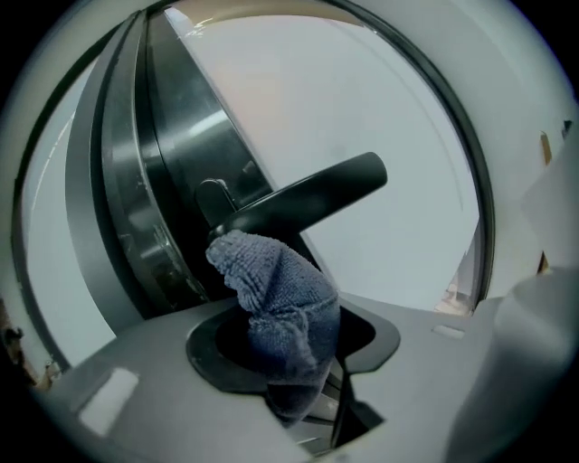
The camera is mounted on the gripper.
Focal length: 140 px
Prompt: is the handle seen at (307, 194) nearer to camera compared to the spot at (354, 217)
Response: yep

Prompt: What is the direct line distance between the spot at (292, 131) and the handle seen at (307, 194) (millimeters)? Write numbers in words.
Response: ninety-six millimetres

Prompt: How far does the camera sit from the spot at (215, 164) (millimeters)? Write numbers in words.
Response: one hundred nineteen millimetres

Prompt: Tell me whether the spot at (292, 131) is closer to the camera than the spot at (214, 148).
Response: nope

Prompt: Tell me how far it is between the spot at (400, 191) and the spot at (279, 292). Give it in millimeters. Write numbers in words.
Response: two hundred four millimetres

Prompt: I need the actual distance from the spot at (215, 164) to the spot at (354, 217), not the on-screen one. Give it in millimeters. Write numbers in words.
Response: one hundred fifty-eight millimetres

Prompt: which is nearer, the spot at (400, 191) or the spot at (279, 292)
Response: the spot at (279, 292)

